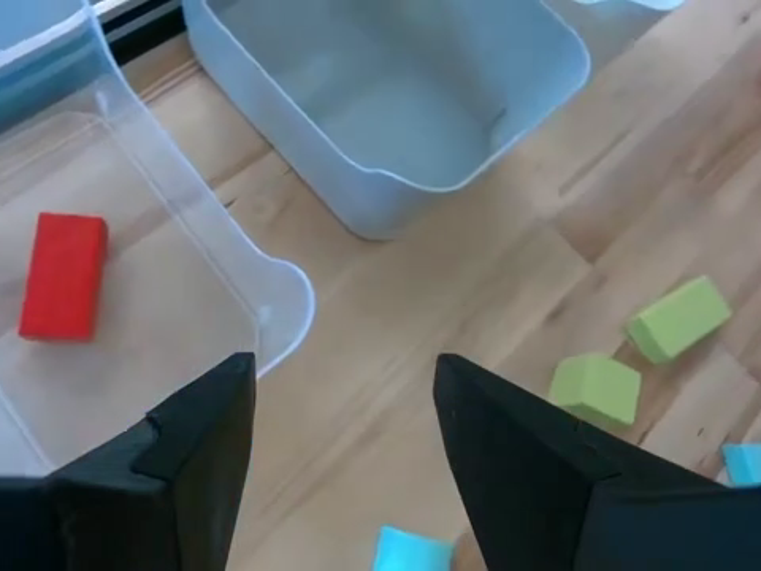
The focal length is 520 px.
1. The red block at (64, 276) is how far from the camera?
~245 millimeters
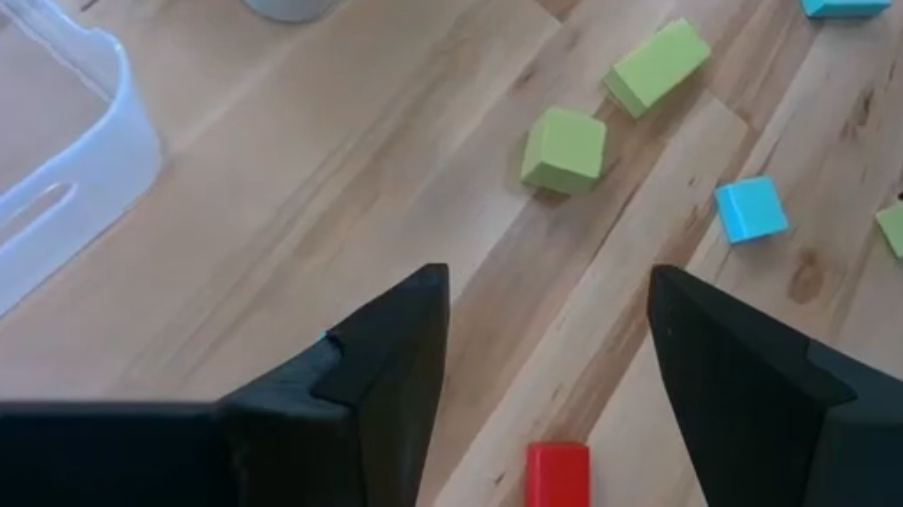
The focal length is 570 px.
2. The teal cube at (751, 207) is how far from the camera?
~310 millimeters
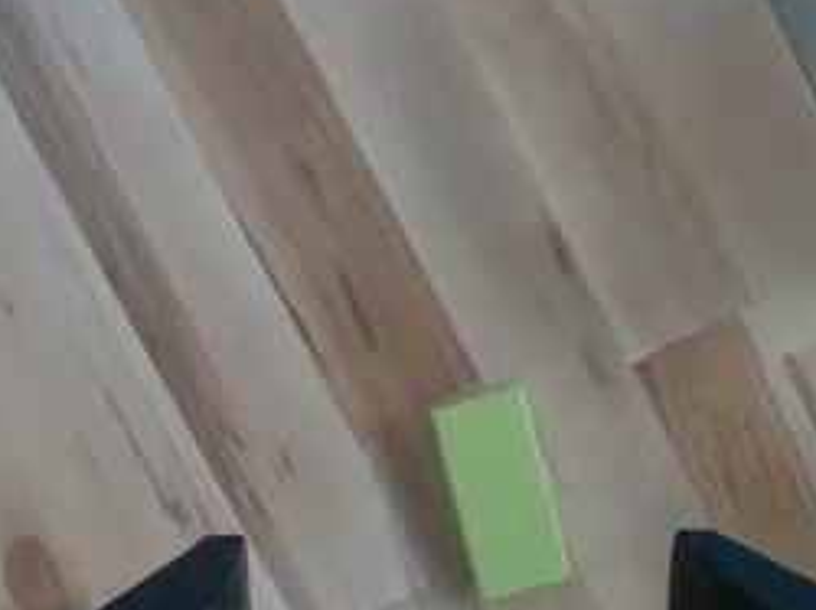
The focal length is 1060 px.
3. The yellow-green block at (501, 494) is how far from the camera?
~323 millimeters
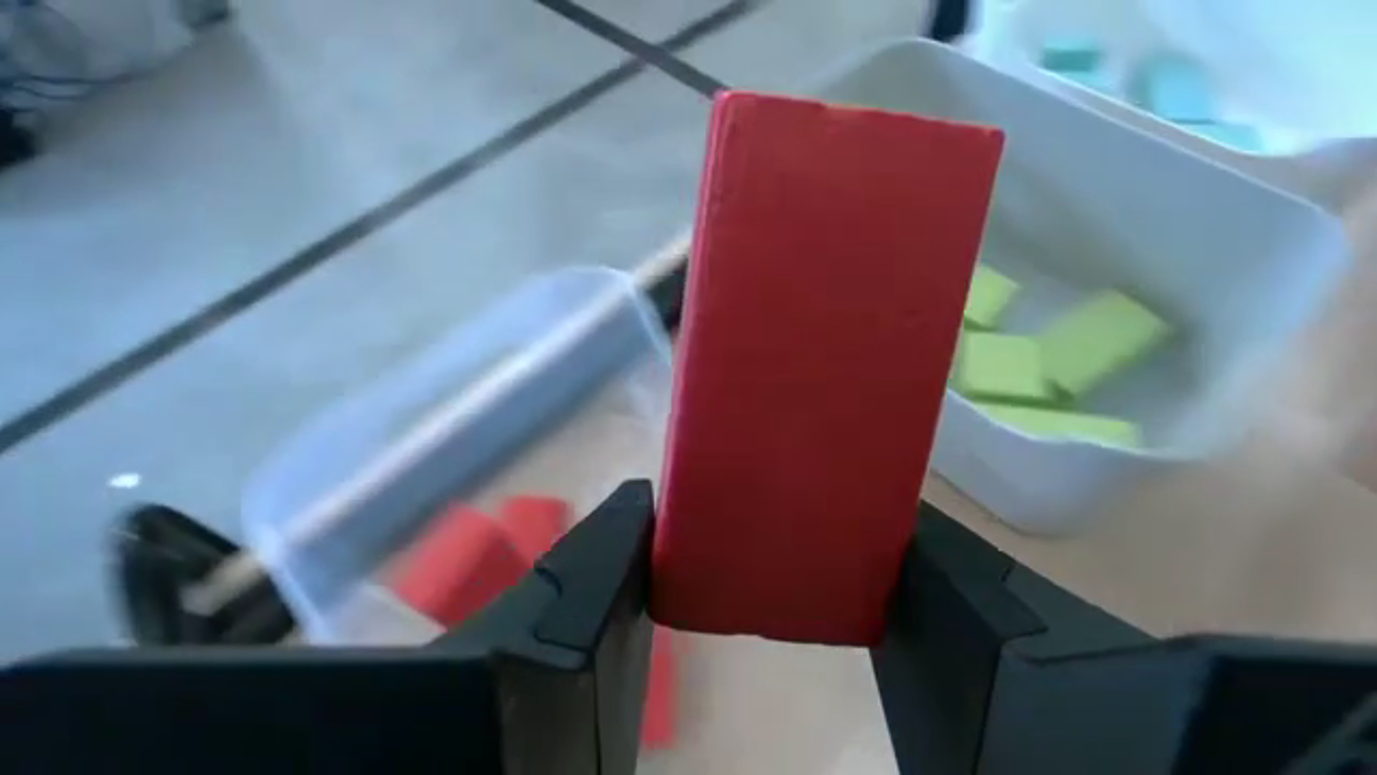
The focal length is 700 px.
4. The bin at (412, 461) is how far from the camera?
~264 millimeters
